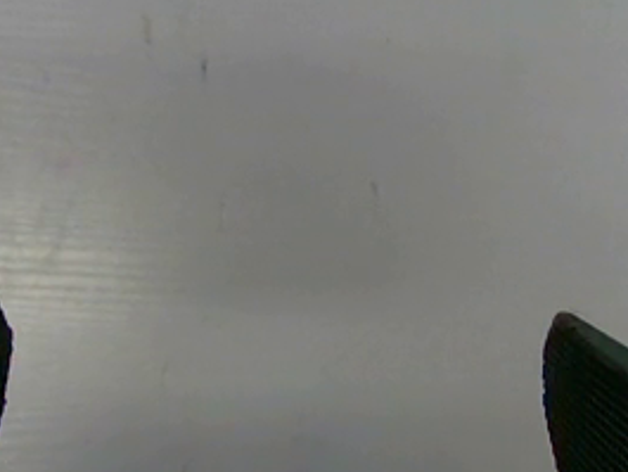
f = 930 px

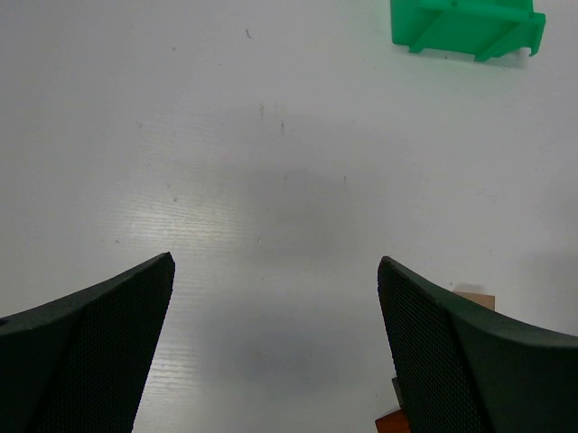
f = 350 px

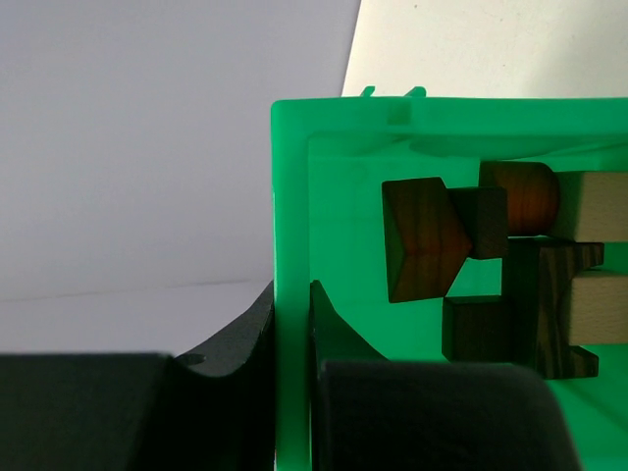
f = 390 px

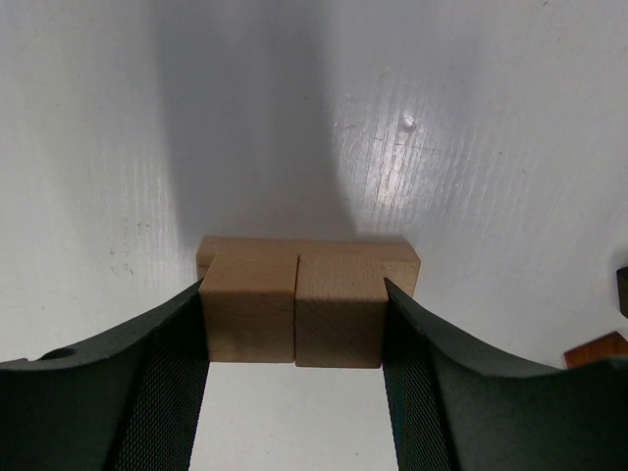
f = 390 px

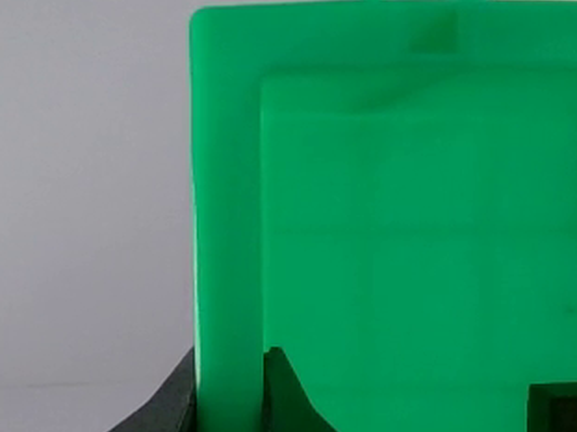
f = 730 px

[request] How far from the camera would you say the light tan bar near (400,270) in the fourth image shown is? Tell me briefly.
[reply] Estimated at 6.1 inches.
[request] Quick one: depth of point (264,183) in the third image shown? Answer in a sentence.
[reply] I'd say 24.7 inches.
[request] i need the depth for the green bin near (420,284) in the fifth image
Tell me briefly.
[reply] 7.5 inches.
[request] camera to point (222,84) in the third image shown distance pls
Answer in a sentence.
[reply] I'd estimate 19.9 inches.
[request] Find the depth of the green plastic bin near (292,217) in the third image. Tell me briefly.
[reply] About 4.2 inches from the camera.
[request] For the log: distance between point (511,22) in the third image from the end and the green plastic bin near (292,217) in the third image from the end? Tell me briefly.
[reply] Straight line: 9.9 inches.
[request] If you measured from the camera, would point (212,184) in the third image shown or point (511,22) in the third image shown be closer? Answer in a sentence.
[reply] It's point (511,22) in the third image shown.
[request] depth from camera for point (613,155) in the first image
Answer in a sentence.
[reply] It's 16.4 inches away.
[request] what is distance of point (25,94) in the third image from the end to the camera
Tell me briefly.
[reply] Close to 18.0 inches.
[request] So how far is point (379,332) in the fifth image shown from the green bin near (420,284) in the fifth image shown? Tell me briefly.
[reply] Straight line: 0.7 inches.
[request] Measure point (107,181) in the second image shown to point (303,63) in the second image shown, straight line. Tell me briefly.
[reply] Around 9.4 inches, point to point.
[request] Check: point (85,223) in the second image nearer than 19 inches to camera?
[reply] Yes.
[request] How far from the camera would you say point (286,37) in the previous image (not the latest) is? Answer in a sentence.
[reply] That's 4.9 inches.
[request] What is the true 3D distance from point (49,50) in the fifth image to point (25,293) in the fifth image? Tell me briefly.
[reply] Looks like 10.0 inches.
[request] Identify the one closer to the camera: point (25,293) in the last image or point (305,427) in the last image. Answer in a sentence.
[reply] It's point (305,427) in the last image.
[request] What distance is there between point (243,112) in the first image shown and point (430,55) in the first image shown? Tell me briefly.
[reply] Estimated: 3.4 inches.
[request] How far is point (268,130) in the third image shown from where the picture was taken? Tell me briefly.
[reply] Approximately 22.3 inches.
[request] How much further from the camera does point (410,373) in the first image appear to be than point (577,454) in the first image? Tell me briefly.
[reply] 9.9 inches behind.
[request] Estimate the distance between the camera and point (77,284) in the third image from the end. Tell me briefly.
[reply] Looks like 26.5 inches.
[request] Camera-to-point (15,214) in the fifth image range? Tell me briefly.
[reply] About 25.5 inches.
